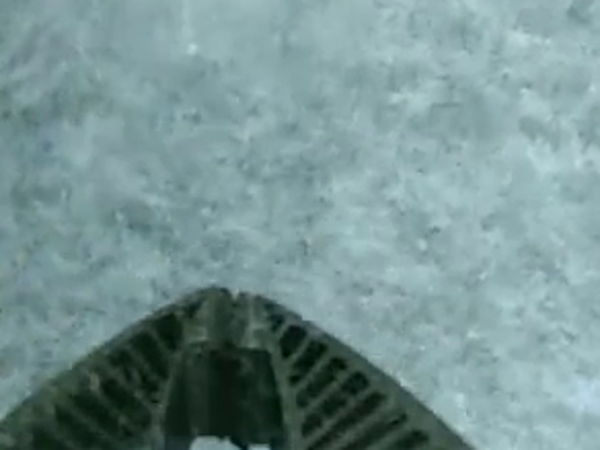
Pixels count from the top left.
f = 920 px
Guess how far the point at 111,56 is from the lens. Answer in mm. 149 millimetres
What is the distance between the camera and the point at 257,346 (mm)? 116 millimetres
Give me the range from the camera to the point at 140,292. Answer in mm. 144 millimetres
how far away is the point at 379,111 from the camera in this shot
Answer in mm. 147 millimetres
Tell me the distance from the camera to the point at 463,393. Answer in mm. 142 millimetres
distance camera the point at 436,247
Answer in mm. 145 millimetres
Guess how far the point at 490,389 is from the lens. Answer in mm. 142 millimetres
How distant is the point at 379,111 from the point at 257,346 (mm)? 49 millimetres
